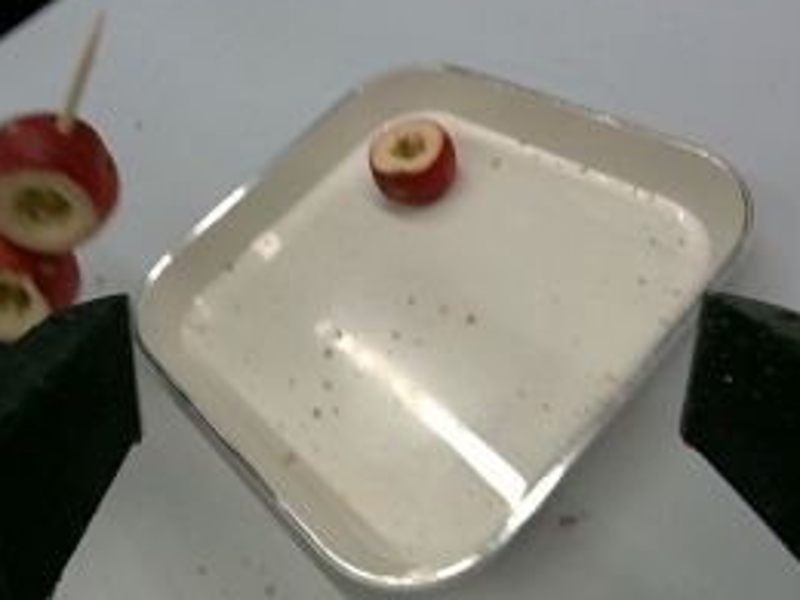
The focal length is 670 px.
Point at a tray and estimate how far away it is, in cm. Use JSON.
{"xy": [401, 349], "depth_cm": 20.0}
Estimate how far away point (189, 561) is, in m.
0.185
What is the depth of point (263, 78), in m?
0.323
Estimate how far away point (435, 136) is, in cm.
22.3
